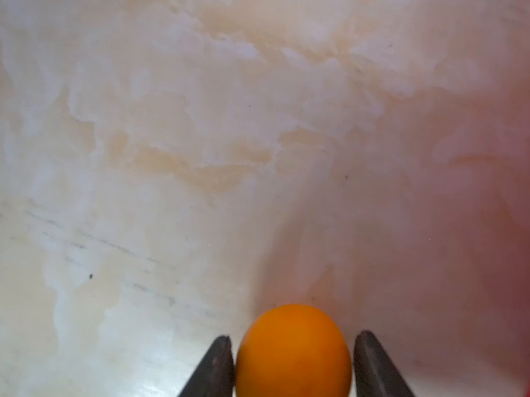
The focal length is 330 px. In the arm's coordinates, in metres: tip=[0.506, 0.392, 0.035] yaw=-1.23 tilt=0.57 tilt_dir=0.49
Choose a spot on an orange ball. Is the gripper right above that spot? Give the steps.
Orange ball: pixel (292, 375)
Going straight down, the gripper lands at: (290, 351)
Gap right in the image: about 0.003 m
Gap up in the image: about 0.001 m
Image right, in the arm's axes = (cos(yaw), sin(yaw)) = (cos(-1.23), sin(-1.23)) = (0.334, -0.942)
Image up, in the arm's axes = (-sin(yaw), cos(yaw)) = (0.942, 0.334)
Move = gap right * image right + gap up * image up = 0.003 * (0.334, -0.942) + 0.001 * (0.942, 0.334) = (0.002, -0.002) m
New position = tip + move = (0.506, 0.392) + (0.002, -0.002) = (0.508, 0.390) m
Distance to move = sqrt(0.002^2 + (-0.002)^2) = 0.003 m
Lined up (within 0.02 m)? 0.003 < 0.02, so yes
